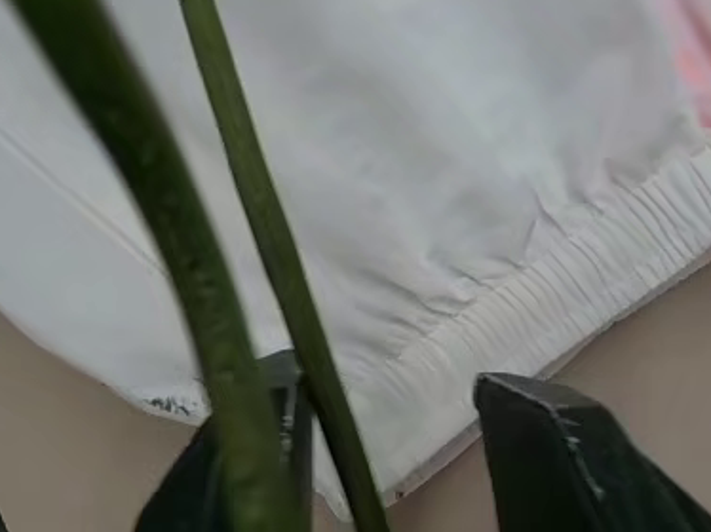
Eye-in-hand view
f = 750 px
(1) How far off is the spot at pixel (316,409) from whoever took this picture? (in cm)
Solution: 10.9 cm
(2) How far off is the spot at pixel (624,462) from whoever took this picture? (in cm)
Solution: 6.9 cm
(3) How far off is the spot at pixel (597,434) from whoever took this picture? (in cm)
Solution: 7.2 cm
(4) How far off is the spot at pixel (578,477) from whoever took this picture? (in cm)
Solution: 6.6 cm
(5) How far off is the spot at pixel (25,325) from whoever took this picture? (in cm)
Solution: 15.5 cm
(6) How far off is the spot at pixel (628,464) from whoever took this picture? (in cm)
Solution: 6.8 cm
